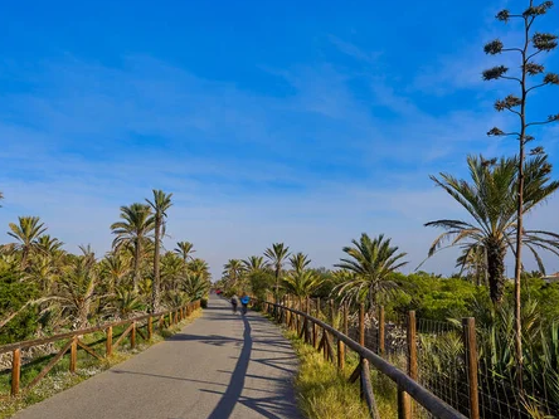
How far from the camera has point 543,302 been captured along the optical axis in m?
21.3

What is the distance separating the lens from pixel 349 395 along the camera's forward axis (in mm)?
7047

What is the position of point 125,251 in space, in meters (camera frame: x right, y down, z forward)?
(-13.72, 3.72, 40.35)

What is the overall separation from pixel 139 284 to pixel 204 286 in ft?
57.0

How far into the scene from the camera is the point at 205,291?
172ft

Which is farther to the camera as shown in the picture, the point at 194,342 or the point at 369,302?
the point at 369,302

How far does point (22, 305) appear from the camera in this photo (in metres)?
15.6

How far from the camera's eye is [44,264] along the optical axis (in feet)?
91.4

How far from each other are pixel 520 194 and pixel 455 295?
2753cm

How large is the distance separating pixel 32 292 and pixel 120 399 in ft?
36.1

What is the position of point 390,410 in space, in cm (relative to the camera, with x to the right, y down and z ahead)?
(150, 273, 637)

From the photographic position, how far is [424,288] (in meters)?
40.1

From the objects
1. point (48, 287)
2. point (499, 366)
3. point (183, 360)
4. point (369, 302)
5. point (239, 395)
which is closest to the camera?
point (499, 366)

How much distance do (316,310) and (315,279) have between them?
19.9 meters

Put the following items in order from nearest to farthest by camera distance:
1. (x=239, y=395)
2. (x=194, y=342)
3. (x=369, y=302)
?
(x=239, y=395) → (x=194, y=342) → (x=369, y=302)

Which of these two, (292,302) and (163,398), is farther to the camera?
(292,302)

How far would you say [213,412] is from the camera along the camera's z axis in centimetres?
697

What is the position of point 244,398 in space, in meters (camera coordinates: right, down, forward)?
(-0.61, 3.29, 8.04)

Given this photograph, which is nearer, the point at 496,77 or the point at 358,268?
the point at 496,77

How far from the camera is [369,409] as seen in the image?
6.05 metres

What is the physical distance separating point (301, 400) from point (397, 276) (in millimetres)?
34940

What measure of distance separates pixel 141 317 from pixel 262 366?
6.40 meters

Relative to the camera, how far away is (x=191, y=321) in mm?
28611
